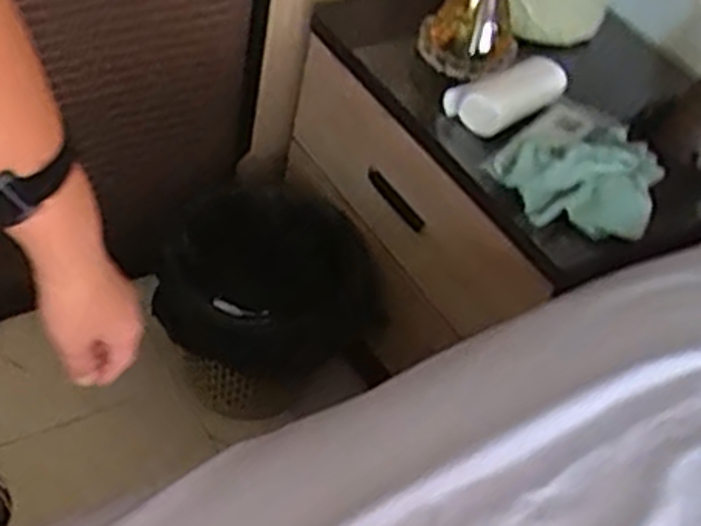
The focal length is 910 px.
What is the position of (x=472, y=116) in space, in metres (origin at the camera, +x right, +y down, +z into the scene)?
(0.129, -0.159, 1.075)

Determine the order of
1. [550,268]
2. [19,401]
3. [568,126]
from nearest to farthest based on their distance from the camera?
1. [550,268]
2. [568,126]
3. [19,401]

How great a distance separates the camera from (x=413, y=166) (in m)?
1.145

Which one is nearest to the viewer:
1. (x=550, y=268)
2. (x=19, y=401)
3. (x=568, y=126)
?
(x=550, y=268)

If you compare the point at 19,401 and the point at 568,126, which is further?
the point at 19,401

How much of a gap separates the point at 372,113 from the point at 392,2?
0.477 ft

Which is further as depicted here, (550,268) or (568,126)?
(568,126)

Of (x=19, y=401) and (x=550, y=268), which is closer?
(x=550, y=268)

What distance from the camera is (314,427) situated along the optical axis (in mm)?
734

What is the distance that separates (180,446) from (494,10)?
713 millimetres

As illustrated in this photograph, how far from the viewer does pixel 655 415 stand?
78.5 cm

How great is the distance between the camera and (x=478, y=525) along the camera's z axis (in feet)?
2.267

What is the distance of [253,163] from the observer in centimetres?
135.7

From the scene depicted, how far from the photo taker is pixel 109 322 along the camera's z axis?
0.569 metres

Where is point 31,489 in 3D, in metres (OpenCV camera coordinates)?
(-0.475, 0.336, 1.266)

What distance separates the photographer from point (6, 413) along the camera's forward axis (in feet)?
4.257

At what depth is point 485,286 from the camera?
1.080 m

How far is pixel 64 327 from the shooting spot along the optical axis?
0.561 metres

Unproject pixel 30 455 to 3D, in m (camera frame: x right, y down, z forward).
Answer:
(-0.483, 0.289, 1.286)

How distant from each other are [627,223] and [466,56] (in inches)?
11.70

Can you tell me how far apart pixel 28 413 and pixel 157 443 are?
20.5 cm

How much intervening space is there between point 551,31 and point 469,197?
0.283m

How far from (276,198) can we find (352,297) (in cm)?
19.8
